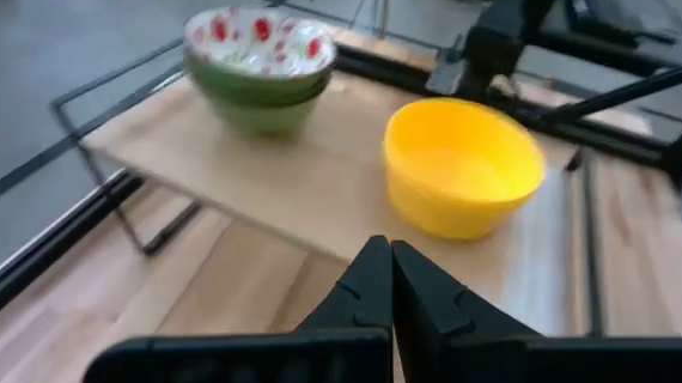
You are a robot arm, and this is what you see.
Question: Need depth of the spot at [31, 318] from the camera.
Answer: about 36.8 centimetres

Question: Estimate, in the real 3D scene, the distance from the spot at [122, 268] to the spot at [194, 113].
Answer: about 18.3 centimetres

Question: Which of these two is further from the camera: the spot at [455, 80], the spot at [646, 297]?
Answer: the spot at [455, 80]

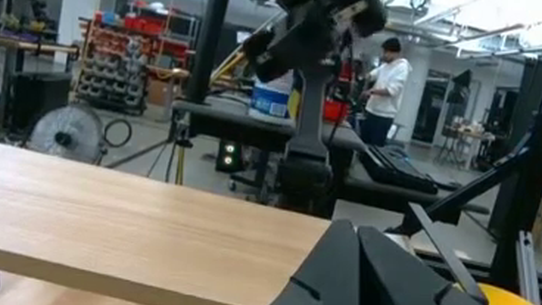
Question: Need depth of the spot at [81, 248] from the camera.
Answer: about 28.9 centimetres

Question: Estimate, in the real 3D scene, the distance from the spot at [155, 34] to the spot at [276, 249].
Answer: about 352.3 centimetres

Question: Which of these two is further from the camera: the spot at [351, 176], the spot at [349, 258]?
Answer: the spot at [351, 176]

